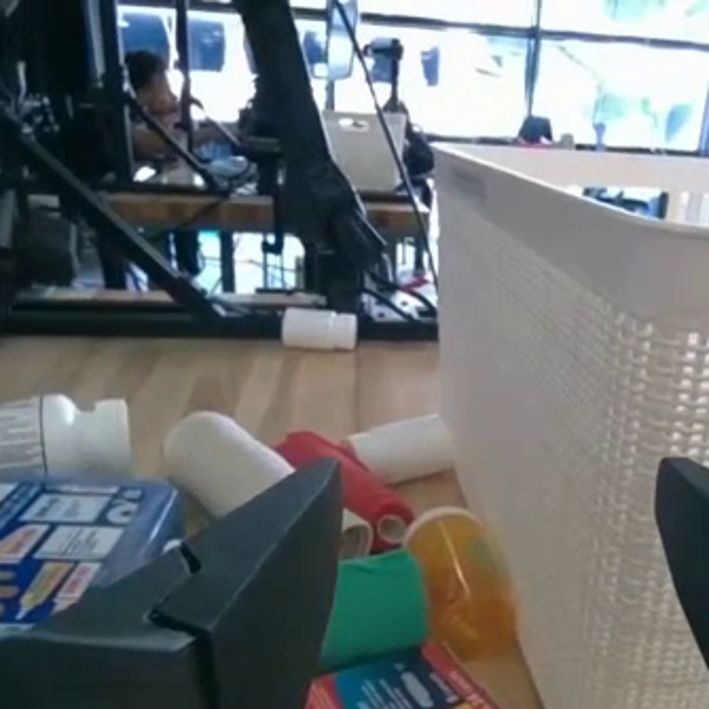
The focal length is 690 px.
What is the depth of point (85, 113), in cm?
178.9
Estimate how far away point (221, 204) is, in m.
1.59
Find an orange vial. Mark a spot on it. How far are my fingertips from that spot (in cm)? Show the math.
Where the fingertips would meet: pixel (518, 496), depth ≈ 10.9 cm
Orange vial: pixel (470, 604), depth ≈ 31.7 cm
Forward = object depth − fingertip depth = 31.7 − 10.9 = 20.8 cm
Right of the fingertips ≈ -0.2 cm
Down from the fingertips ≈ 8.5 cm
Total distance = √(forward² + right² + down²) = √(20.8² + (-0.2)² + 8.5²) = 22.5 cm
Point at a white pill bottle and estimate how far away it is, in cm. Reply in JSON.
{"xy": [34, 437], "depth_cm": 38.4}
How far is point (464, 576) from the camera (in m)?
0.32
